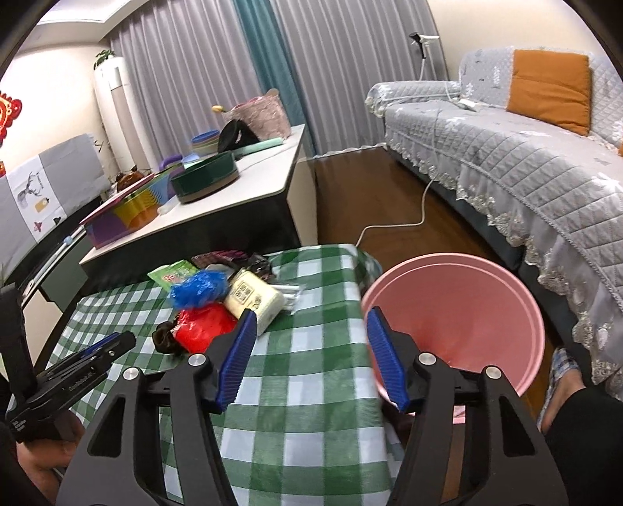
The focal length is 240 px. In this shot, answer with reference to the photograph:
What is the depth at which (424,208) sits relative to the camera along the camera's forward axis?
3.152 ft

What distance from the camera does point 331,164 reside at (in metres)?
1.83

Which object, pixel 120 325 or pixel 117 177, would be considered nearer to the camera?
pixel 120 325

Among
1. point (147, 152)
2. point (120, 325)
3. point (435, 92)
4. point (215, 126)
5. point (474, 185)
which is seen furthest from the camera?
point (215, 126)

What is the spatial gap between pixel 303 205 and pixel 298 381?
0.38 metres

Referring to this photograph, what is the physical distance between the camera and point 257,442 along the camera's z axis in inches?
6.02

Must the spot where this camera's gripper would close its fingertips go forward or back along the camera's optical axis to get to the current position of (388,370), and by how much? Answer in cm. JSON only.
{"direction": "back", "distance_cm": 5.1}

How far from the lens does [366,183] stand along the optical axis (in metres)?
1.34

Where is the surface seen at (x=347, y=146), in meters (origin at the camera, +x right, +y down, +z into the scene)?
(0.340, -1.035, 2.089)

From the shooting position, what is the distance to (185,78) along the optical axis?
1.59 m

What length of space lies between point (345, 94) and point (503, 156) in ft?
5.97

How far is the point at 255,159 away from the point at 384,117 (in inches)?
45.89

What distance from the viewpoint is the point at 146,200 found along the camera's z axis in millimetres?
396

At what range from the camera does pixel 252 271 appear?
31.3 cm

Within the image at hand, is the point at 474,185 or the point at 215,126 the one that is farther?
the point at 215,126

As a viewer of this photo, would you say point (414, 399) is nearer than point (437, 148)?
Yes

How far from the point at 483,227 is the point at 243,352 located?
785mm

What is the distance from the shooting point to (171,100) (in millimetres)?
1674

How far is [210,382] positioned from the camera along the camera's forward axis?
64mm

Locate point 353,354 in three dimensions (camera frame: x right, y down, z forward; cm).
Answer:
(3.9, 9.1, 20.5)

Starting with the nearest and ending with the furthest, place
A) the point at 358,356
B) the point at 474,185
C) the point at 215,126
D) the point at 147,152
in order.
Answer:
1. the point at 358,356
2. the point at 474,185
3. the point at 147,152
4. the point at 215,126

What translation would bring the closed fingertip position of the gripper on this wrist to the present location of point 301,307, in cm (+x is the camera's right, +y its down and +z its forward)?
(-1.3, 2.4, 14.5)

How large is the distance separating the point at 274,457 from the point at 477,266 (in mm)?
353

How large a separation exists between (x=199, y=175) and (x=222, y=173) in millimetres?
43

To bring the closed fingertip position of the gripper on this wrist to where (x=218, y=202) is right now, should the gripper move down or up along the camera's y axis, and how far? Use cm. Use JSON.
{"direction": "up", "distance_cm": 12.1}

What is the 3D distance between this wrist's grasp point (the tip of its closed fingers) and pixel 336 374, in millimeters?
97

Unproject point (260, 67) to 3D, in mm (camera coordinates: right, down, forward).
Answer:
(-443, -1634, 1570)
